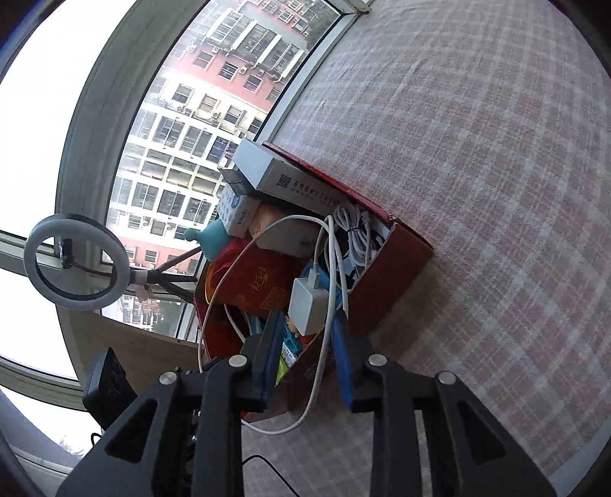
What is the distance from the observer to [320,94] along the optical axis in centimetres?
38.3

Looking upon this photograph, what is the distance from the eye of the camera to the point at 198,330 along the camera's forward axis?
0.618 m

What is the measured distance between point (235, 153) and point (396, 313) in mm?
286

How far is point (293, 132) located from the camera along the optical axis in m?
0.421

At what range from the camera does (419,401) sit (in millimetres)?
63

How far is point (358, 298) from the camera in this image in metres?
0.176

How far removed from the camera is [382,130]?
0.264 m

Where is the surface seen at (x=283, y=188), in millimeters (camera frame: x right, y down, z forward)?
(-25, -68, 235)

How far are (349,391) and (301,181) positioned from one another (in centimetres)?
21.0

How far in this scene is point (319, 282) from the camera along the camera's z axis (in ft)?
0.895

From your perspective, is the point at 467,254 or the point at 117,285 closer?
the point at 467,254

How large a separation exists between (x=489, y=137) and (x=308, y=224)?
240 millimetres

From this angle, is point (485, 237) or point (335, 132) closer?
point (485, 237)

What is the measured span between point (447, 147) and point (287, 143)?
317 mm

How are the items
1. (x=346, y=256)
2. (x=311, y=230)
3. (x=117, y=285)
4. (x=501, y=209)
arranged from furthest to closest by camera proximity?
(x=117, y=285), (x=311, y=230), (x=346, y=256), (x=501, y=209)

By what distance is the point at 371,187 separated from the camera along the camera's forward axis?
10.51 inches

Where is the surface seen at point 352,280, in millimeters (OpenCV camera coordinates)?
(49, 28, 250)

